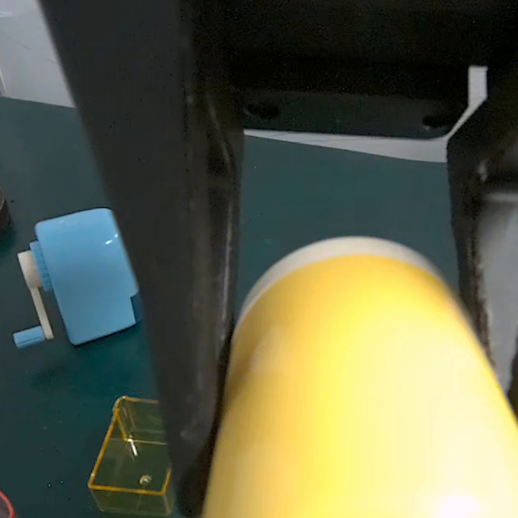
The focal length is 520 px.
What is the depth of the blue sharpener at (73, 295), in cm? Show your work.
Real size ≈ 8.9 cm
Edges: (70, 214), (76, 345)
Size in the image = √((76 − 70)² + (345 − 214)²) = 131 px
Distance from the camera = focal length × real size ÷ size in the image = 520 × 8.9 ÷ 131 = 35.3 cm
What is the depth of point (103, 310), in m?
0.382
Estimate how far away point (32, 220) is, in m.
0.510
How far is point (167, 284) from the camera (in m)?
0.072
